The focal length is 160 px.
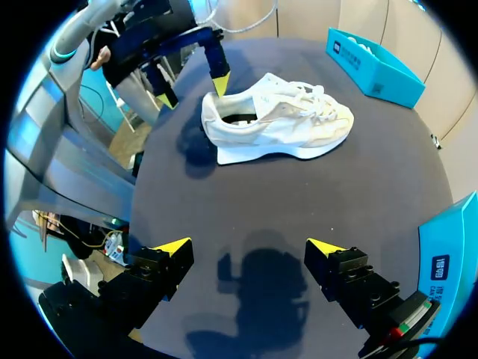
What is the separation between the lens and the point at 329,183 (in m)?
0.252

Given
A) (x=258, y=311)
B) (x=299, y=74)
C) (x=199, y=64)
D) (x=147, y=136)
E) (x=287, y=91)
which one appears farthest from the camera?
(x=147, y=136)

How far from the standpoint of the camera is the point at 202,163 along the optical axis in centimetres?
29.6

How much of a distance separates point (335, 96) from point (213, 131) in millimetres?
348

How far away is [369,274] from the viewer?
54 mm

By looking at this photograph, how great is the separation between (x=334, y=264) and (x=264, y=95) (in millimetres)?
248

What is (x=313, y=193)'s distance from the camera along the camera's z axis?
0.250m

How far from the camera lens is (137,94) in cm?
77.4

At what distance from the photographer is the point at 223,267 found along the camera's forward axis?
221mm

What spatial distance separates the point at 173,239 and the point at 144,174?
17.5cm

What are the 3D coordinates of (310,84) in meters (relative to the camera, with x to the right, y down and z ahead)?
(0.178, -0.288, 0.362)

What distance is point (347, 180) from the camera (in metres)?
0.250

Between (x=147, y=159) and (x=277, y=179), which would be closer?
(x=277, y=179)

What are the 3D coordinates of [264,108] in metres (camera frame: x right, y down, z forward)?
(0.023, -0.115, 0.219)

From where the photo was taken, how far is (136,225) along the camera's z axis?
0.262m

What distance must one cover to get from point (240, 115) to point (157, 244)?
0.939 feet

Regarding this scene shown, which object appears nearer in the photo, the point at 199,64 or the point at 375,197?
the point at 375,197
